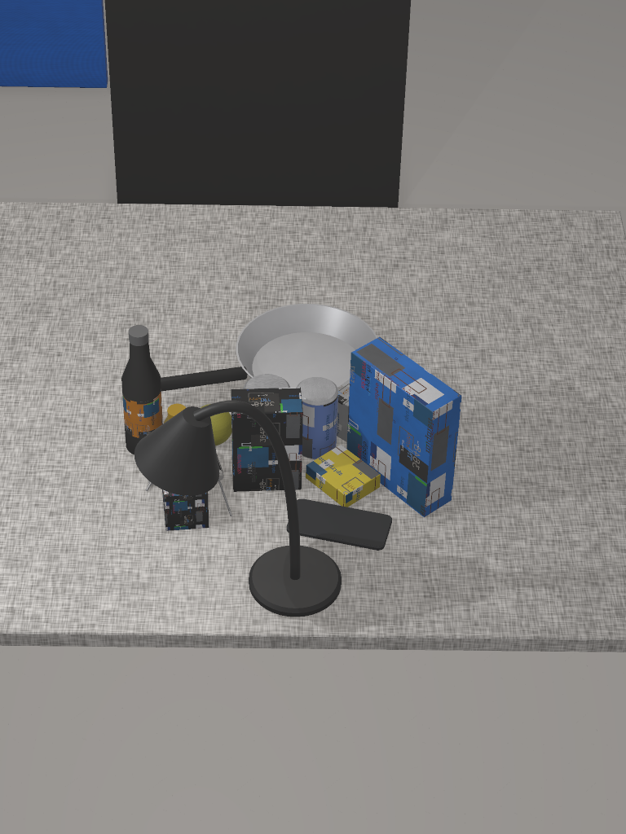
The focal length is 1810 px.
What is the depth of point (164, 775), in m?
3.17
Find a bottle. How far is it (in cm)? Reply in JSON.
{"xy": [140, 390], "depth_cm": 276.5}
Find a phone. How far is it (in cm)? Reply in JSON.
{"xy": [343, 524], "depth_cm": 274.2}
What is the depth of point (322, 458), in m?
2.82
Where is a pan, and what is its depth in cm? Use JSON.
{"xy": [290, 347], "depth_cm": 306.1}
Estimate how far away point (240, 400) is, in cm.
271.9
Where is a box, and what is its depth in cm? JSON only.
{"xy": [255, 445], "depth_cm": 273.9}
